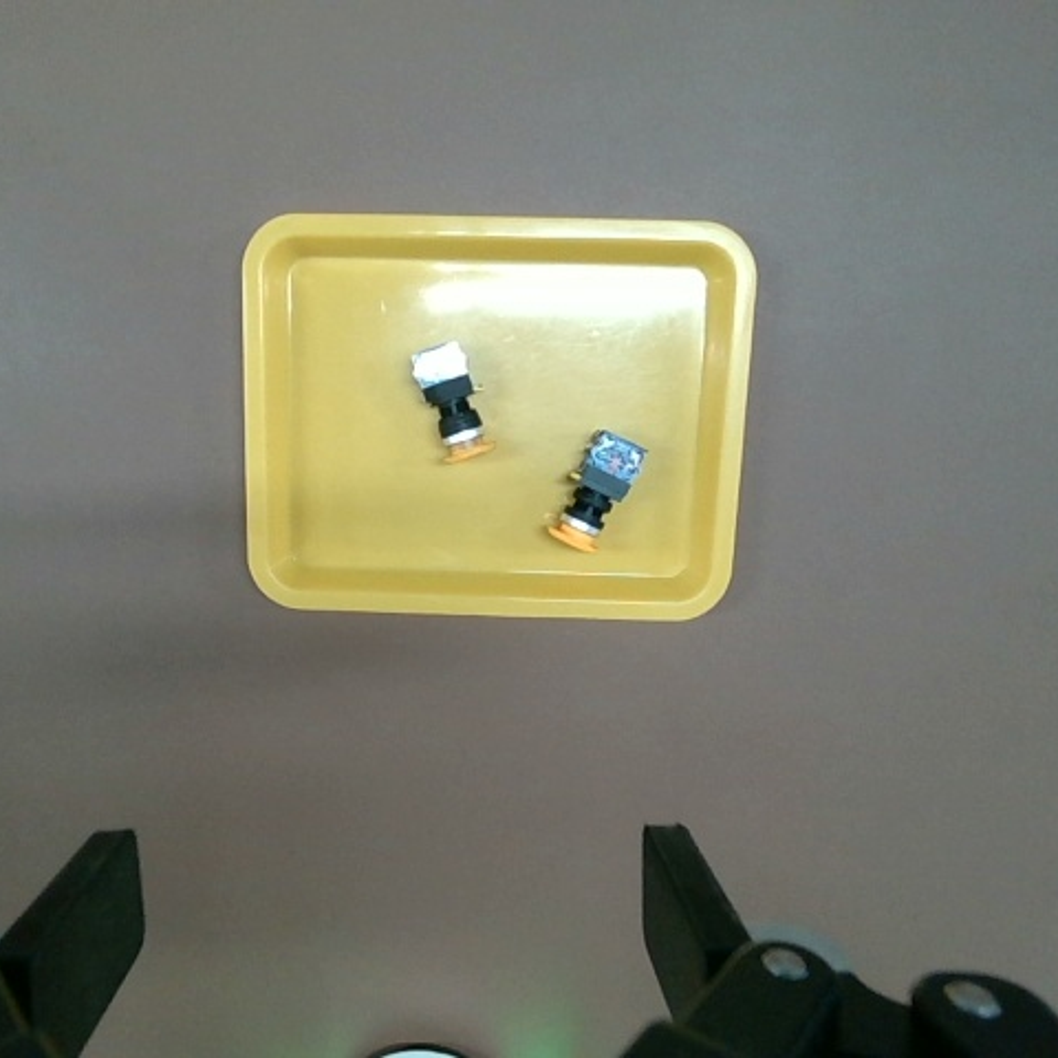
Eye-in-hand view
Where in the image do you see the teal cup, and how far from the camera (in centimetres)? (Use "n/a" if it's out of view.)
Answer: n/a
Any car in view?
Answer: No.
